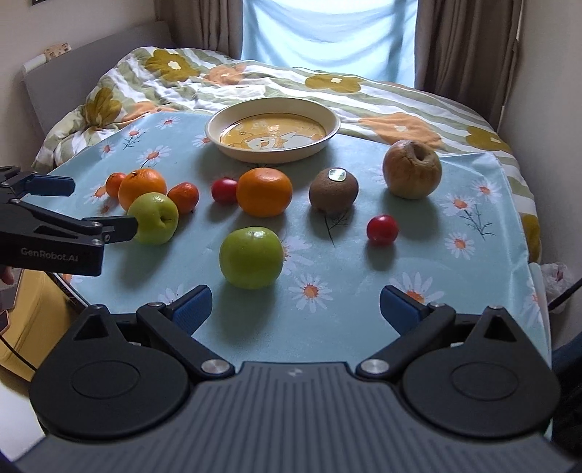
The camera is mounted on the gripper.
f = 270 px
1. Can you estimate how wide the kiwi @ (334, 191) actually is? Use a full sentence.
To grasp the kiwi @ (334, 191), the gripper must open about 47 mm.
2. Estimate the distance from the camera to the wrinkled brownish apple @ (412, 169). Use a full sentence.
In this image, the depth of the wrinkled brownish apple @ (412, 169) is roughly 268 mm.
